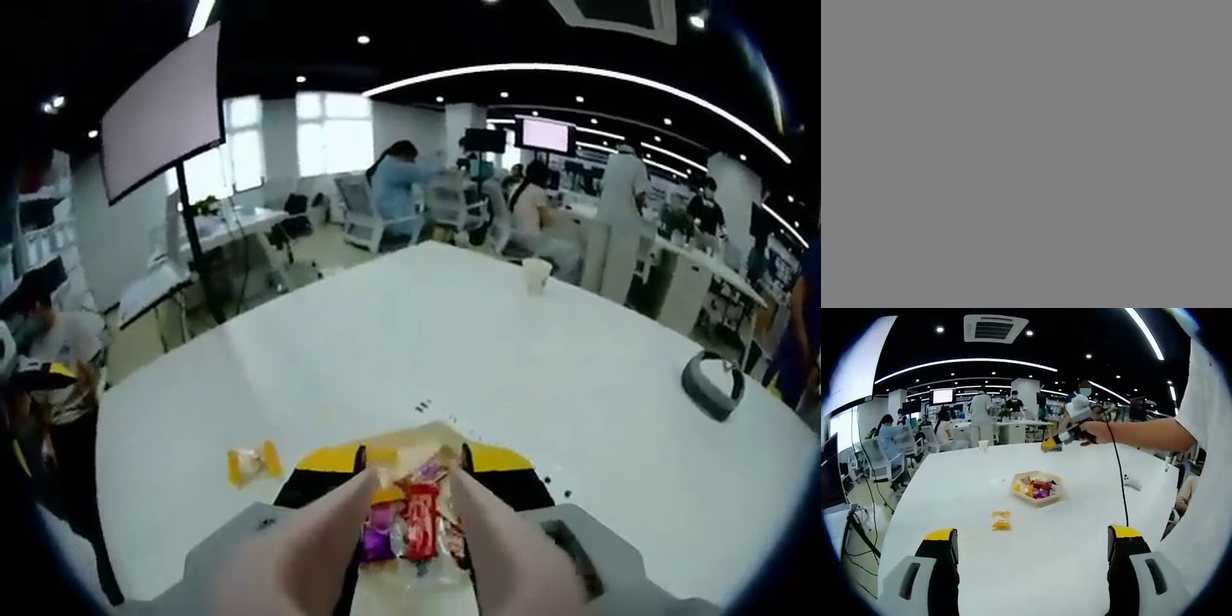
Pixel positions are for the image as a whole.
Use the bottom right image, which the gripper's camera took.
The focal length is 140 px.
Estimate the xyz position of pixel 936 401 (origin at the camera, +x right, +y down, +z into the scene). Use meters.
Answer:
(-1.869, -1.275, 2.037)

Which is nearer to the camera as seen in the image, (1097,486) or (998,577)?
(998,577)

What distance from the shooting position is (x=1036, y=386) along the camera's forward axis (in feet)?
17.649

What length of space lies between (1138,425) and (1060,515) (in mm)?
356

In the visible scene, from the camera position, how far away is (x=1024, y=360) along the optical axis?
328.7cm

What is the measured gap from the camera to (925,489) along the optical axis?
46.2 centimetres

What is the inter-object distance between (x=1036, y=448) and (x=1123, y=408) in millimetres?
5816

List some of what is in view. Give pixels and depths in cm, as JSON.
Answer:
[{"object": "yellow wrapped candy", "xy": [1002, 520], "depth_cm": 34.9}, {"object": "shallow tan container", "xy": [1037, 488], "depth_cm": 51.4}, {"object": "white counter", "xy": [1033, 545], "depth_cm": 29.6}]

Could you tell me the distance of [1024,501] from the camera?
0.464 m

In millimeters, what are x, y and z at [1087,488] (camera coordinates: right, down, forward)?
(254, 101, 556)

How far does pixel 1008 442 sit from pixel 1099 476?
253.2cm

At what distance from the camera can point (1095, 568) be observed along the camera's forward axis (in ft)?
0.721

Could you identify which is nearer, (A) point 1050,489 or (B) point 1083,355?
(A) point 1050,489

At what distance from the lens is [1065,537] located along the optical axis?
319 mm

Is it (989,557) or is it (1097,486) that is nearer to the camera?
(989,557)

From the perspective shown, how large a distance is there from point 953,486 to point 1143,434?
69.6 centimetres

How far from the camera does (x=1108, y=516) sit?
1.263 feet

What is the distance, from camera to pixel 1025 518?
0.386 meters
